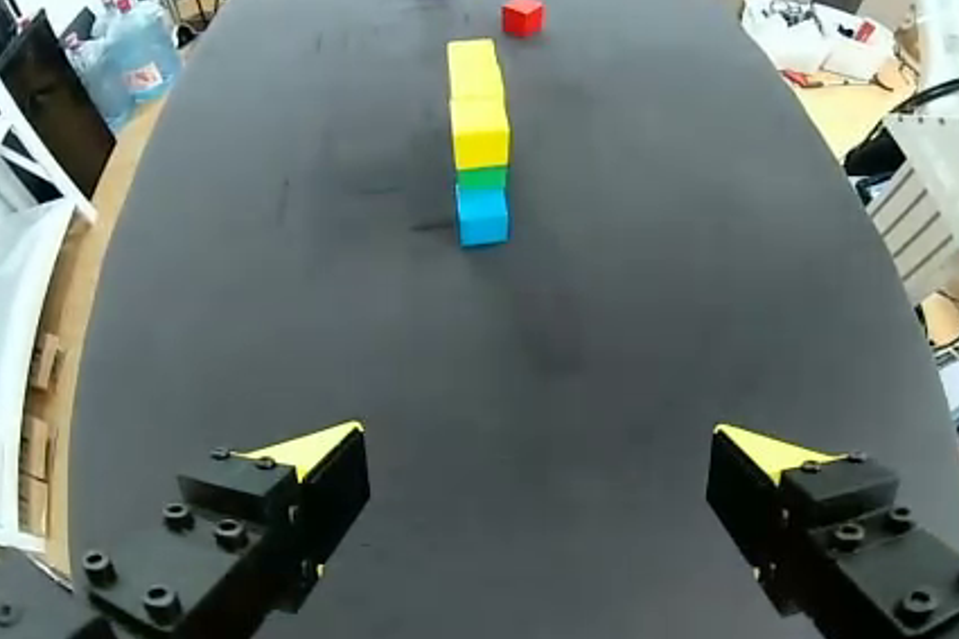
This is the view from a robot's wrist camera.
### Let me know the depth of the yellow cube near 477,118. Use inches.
The distance between the lens and the yellow cube near 477,118 is 10in.

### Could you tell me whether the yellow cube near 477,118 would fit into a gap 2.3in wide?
yes

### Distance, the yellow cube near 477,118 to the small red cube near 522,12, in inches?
The direct distance between the yellow cube near 477,118 and the small red cube near 522,12 works out to 9in.

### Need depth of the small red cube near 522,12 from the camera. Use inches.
In camera coordinates, the small red cube near 522,12 has a depth of 17in.

